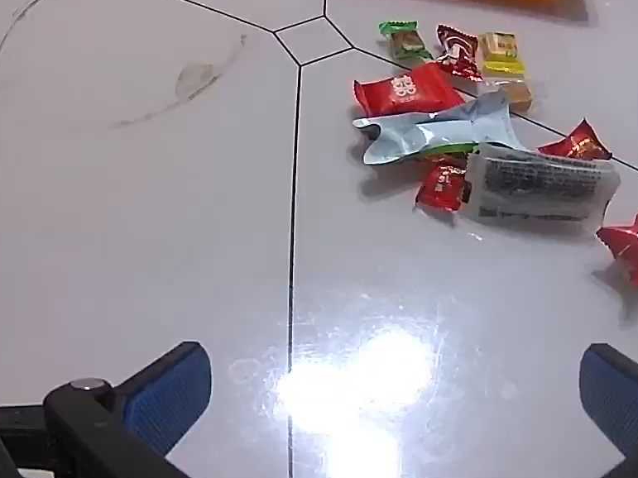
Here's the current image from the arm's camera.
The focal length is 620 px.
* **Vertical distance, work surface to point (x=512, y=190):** 29 millimeters.
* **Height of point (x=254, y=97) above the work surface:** 0 millimeters.
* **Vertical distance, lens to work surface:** 298 millimeters.
